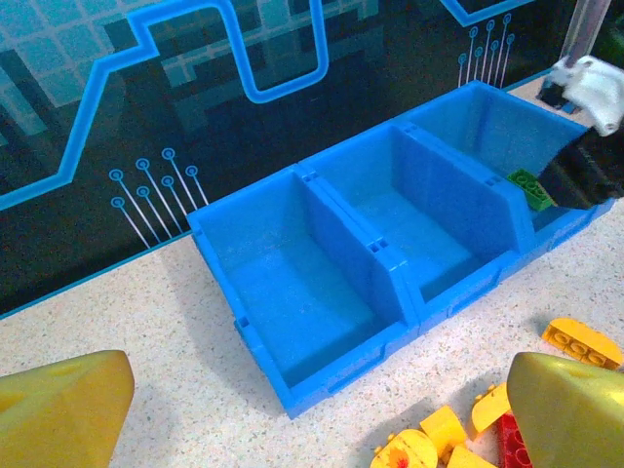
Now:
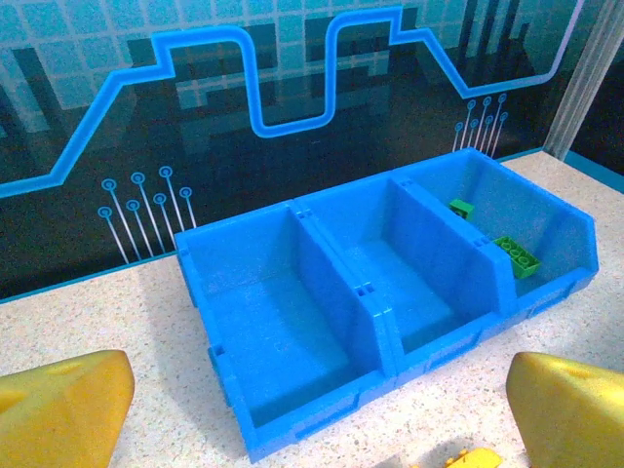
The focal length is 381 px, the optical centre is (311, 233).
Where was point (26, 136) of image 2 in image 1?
[27, 139]
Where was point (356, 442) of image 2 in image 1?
[388, 389]
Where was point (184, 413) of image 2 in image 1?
[224, 381]
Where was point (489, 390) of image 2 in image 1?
[514, 325]
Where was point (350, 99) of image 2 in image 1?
[343, 48]
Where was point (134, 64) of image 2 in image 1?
[115, 49]
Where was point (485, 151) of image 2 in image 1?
[493, 80]
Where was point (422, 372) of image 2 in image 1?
[445, 317]
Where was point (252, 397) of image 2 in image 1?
[284, 359]
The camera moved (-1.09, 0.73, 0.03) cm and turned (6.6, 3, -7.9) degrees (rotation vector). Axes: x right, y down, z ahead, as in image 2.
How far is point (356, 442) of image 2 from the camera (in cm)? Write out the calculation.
Same point in image 1: (388, 389)
Lens distortion: small
Without the rotation = (388, 389) rotated by (-6.6, -3, 7.9) degrees = (345, 450)
Disparity in x = 345 − 356 = -11 px
Pixels from centre = 345 − 311 = 34 px
Depth = (focal length × move right − pixels from centre × move ahead) / disparity = (381 × (-1.09) − 34 × 0.03) / (-11) = (-415.29 − 1.02) / (-11) = -416.31 / (-11) = 37.8 cm
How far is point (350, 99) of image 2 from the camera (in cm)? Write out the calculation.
Same point in image 1: (343, 48)
Lens distortion: small
Without the rotation = (343, 48) rotated by (-6.6, -3, 7.9) degrees = (343, 105)
Disparity in x = 343 − 350 = -7 px, too small to triangulate
Estimated depth ≈ 57.7 cm
